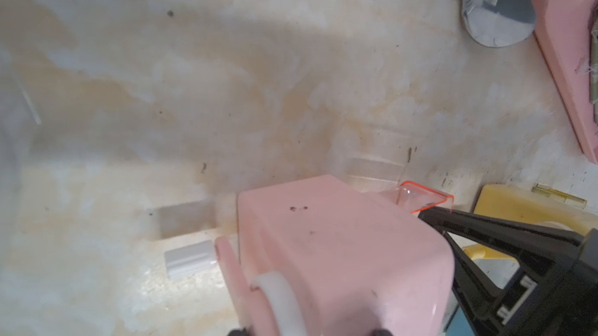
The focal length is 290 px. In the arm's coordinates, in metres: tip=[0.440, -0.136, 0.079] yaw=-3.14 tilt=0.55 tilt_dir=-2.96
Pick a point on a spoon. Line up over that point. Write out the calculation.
Spoon: pixel (496, 11)
Going straight down, the gripper lands at: (296, 330)
Gap right in the image ≈ 0.162 m
Gap up in the image ≈ 0.098 m
Image right, in the arm's axes = (cos(yaw), sin(yaw)) = (cos(-3.14), sin(-3.14)) = (-1.000, -0.002)
Image up, in the arm's axes = (-sin(yaw), cos(yaw)) = (0.002, -1.000)
Move = gap right × image right + gap up × image up = 0.162 × (-1.000, -0.002) + 0.098 × (0.002, -1.000) = (-0.162, -0.098) m
Goal = tip + move = (0.440, -0.136) + (-0.162, -0.098) = (0.278, -0.234) m
Distance to move = √((-0.162)² + (-0.098)²) = 0.189 m
Lined up before the move (within 0.02 m)? 0.189 ≥ 0.02, so no
